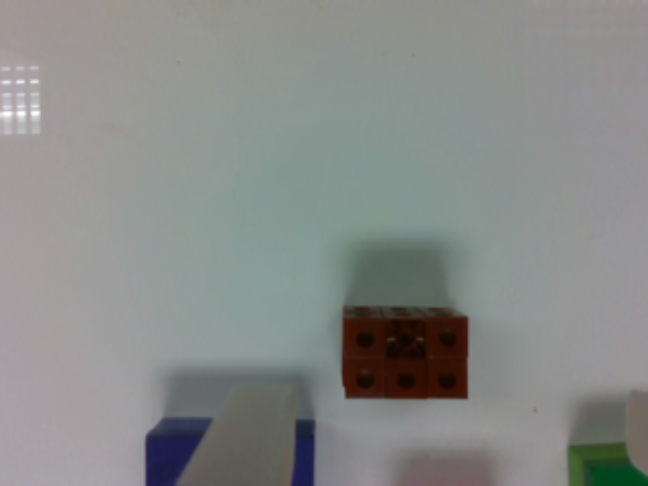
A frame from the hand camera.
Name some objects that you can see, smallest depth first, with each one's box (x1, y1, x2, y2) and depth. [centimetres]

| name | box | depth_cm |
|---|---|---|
| brown block | [342, 308, 387, 358] | 28.5 |
| brown block | [427, 358, 468, 399] | 28.5 |
| brown block | [419, 308, 470, 358] | 28.5 |
| brown block | [385, 358, 427, 399] | 28.5 |
| brown block | [387, 318, 425, 358] | 28.7 |
| brown block | [342, 356, 385, 399] | 28.7 |
| blue box | [146, 417, 316, 486] | 29.3 |
| green box | [569, 443, 648, 486] | 29.7 |

